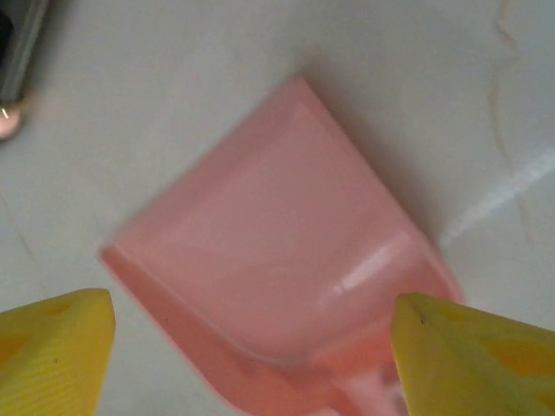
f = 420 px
**Question:** What's nearer the fingertips, the brush or the dustpan?
**Answer:** The dustpan

